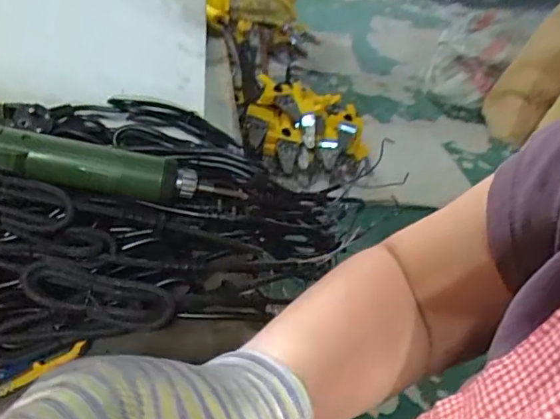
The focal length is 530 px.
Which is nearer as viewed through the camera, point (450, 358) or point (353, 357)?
point (353, 357)

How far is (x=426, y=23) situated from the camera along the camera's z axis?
180.5 centimetres

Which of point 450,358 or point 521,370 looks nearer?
point 521,370

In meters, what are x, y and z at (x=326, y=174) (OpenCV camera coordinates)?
(0.149, -0.112, 1.696)

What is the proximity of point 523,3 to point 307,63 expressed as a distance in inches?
32.05

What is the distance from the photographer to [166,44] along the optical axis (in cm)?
50.5

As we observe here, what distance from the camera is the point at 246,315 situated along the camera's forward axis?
0.418 meters

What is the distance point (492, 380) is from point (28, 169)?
360mm

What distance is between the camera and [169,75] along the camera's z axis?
526mm

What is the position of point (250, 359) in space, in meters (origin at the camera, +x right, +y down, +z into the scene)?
(-0.012, 0.063, 0.221)

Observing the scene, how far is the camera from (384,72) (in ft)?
6.186

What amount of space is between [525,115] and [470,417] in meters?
1.785

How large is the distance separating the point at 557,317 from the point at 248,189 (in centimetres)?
31.0

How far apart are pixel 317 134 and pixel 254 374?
1.397 meters

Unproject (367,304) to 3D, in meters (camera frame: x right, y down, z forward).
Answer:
(0.050, 0.055, 0.303)

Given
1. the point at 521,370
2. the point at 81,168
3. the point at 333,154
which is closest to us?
the point at 521,370

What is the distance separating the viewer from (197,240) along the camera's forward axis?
0.446 m

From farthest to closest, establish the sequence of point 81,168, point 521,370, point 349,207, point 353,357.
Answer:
point 349,207, point 81,168, point 353,357, point 521,370

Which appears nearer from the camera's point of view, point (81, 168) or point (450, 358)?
point (450, 358)

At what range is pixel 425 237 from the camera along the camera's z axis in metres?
0.353

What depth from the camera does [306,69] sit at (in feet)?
5.916

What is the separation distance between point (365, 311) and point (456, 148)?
1666 mm

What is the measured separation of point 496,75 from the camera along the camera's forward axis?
190.0 cm
